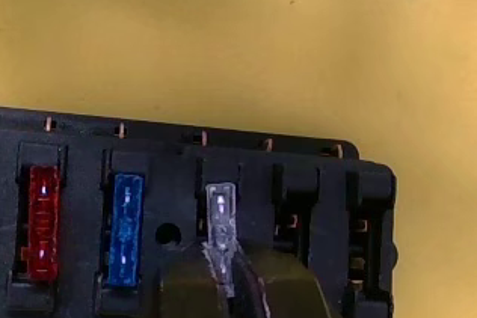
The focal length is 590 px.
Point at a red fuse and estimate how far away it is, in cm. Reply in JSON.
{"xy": [40, 255], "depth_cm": 10.4}
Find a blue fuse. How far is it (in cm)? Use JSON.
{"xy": [127, 189], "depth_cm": 10.7}
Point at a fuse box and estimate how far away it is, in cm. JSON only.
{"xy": [46, 217], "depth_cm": 10.5}
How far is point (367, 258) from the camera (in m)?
0.117
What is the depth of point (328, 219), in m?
0.115
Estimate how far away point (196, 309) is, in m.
0.072
